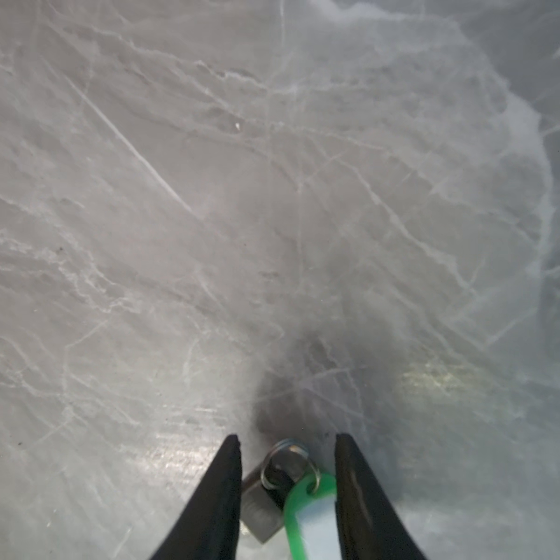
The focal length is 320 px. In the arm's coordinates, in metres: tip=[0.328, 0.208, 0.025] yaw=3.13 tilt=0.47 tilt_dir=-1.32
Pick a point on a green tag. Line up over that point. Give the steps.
Green tag: pixel (309, 510)
Where the gripper would land: (289, 428)
Offset right in the image ~ 0.007 m
Offset up in the image ~ -0.019 m
Image right, in the arm's axes = (cos(yaw), sin(yaw)) = (cos(3.13), sin(3.13)) = (-1.000, 0.012)
Image up, in the arm's axes = (-sin(yaw), cos(yaw)) = (-0.012, -1.000)
Move = offset right * image right + offset up * image up = 0.007 * (-1.000, 0.012) + (-0.019) * (-0.012, -1.000) = (-0.007, 0.019) m
Goal = tip + move = (0.328, 0.208) + (-0.007, 0.019) = (0.321, 0.227) m
Distance to move = sqrt((-0.007)**2 + 0.019**2) = 0.02025 m
Lined up to begin with (within 0.02 m)? 0.02025 >= 0.02, so no
